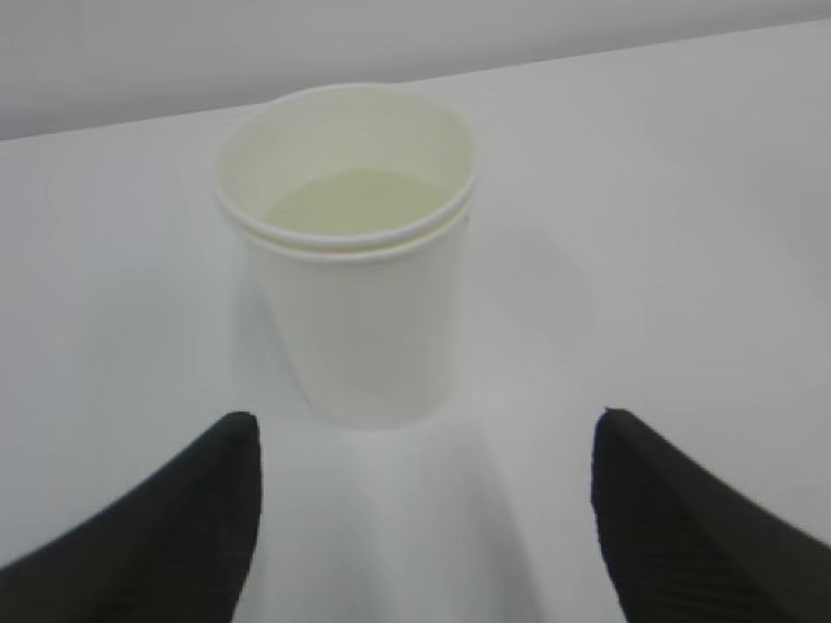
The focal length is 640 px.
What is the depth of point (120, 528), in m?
0.077
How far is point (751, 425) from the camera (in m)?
0.196
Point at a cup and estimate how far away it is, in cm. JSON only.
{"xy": [365, 299], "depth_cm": 15.2}
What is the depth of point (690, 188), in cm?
28.7
